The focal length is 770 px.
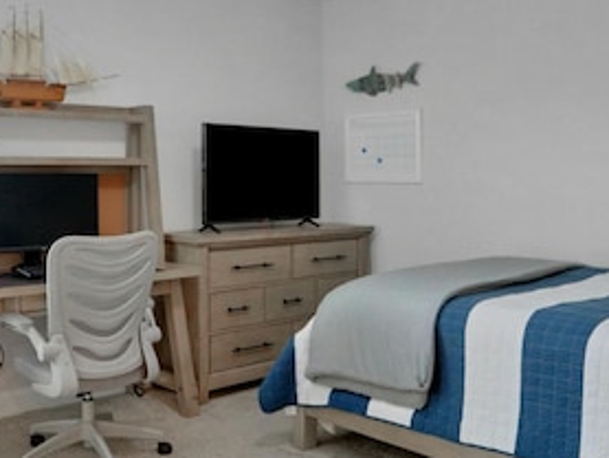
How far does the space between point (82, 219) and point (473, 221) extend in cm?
216

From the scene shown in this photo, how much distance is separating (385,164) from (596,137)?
1.27 m

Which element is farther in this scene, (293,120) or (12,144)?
(293,120)

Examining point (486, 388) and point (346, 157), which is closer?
point (486, 388)

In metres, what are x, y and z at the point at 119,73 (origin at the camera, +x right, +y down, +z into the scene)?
(-1.01, -0.85, 4.05)

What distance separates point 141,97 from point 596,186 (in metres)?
2.39

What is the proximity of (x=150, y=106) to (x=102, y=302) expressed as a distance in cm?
147

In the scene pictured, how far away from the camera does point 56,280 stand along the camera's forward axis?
2.78 meters

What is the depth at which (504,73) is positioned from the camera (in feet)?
14.0

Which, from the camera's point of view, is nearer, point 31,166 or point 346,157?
point 31,166

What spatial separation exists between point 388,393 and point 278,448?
25.9 inches

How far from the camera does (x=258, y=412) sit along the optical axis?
12.4ft

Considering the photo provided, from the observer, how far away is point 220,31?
455cm

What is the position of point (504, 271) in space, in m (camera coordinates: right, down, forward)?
(0.85, 0.18, 3.45)

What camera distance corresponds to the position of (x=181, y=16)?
4.34 metres

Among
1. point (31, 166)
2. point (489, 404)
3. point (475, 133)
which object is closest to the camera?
point (489, 404)

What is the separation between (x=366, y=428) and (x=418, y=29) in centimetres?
252

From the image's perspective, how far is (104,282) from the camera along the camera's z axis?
2889mm

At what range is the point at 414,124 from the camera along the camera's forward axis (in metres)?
4.66

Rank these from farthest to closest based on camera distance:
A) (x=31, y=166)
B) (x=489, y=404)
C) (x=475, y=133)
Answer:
(x=475, y=133) > (x=31, y=166) > (x=489, y=404)

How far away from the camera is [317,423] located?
3362 millimetres

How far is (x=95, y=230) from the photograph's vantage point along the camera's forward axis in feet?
12.5

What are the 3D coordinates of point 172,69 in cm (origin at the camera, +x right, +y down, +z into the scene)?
(-76, -92, 430)
